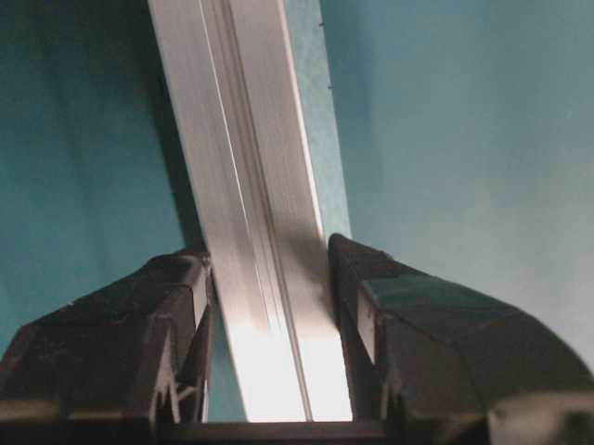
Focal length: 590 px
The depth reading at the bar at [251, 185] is 14.5 cm.
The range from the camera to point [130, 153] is 19.9 cm.
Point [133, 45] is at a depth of 18.8 cm.
